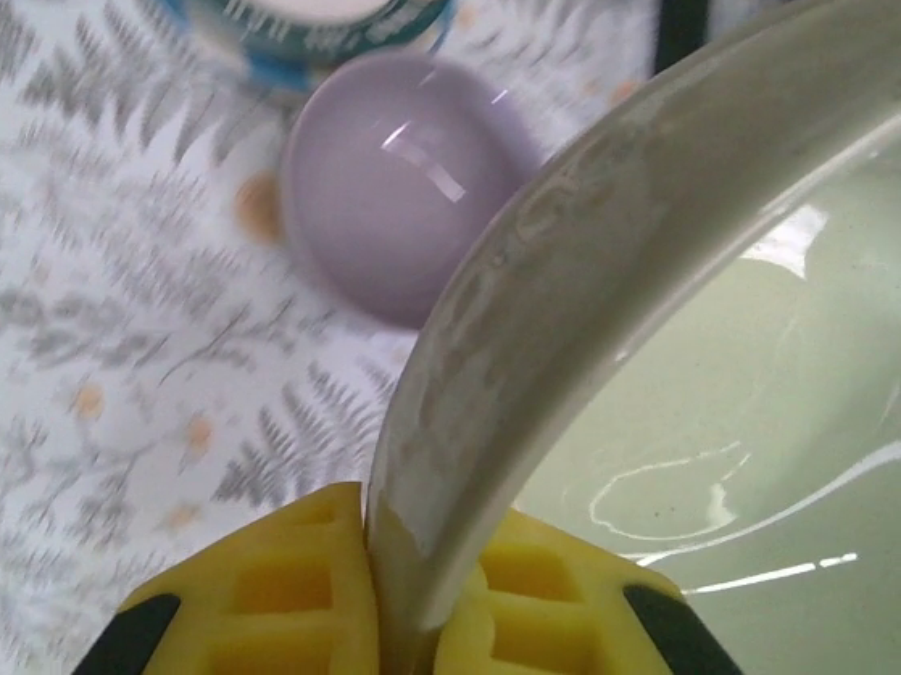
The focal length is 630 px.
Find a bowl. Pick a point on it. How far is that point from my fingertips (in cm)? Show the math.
Where the fingertips would meet: at (402, 519), depth ≈ 9.4 cm
Bowl: at (408, 150), depth ≈ 39.8 cm
Ahead = object depth − fingertip depth = 39.8 − 9.4 = 30.4 cm
Right of the fingertips ≈ 0.9 cm
Down from the fingertips ≈ -12.2 cm
Total distance = √(ahead² + right² + down²) = √(30.4² + 0.9² + (-12.2)²) = 32.8 cm
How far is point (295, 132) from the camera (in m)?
0.32
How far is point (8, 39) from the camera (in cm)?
31.8
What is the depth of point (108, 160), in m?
0.33
